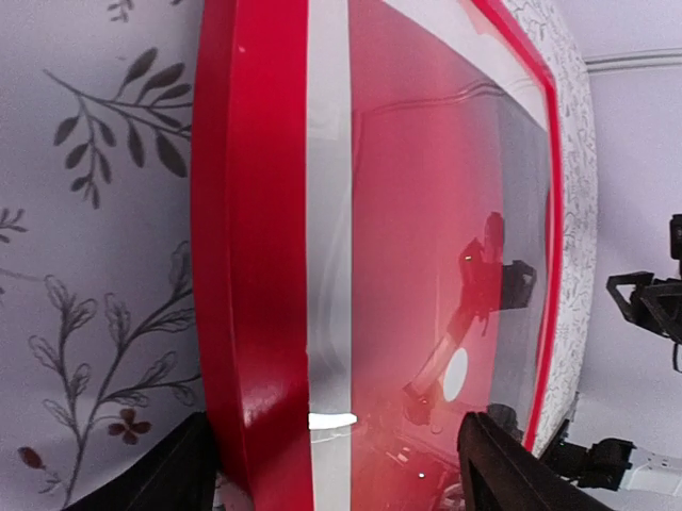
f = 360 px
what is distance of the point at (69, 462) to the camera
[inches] The camera is separated from the point at (69, 462) by 2.8in.
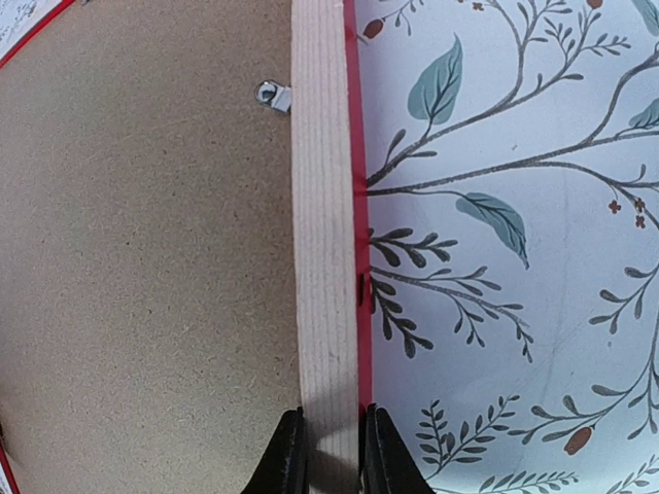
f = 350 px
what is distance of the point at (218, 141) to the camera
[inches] The camera is separated from the point at (218, 141) by 4.3in.
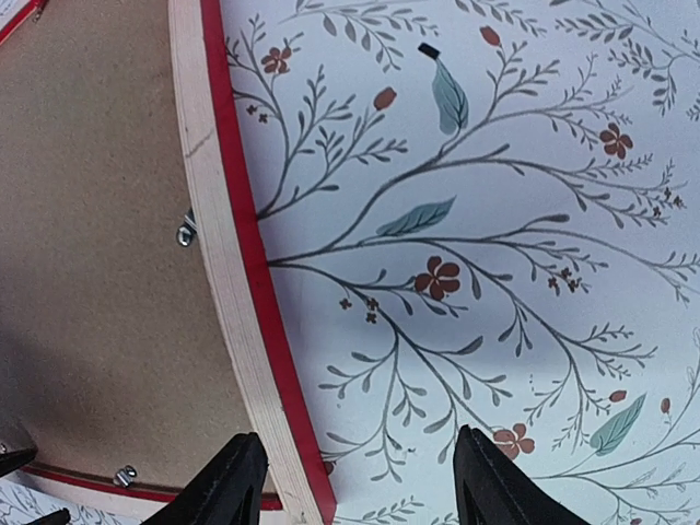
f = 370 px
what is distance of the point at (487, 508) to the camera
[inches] The camera is separated from the point at (487, 508) by 2.7in.
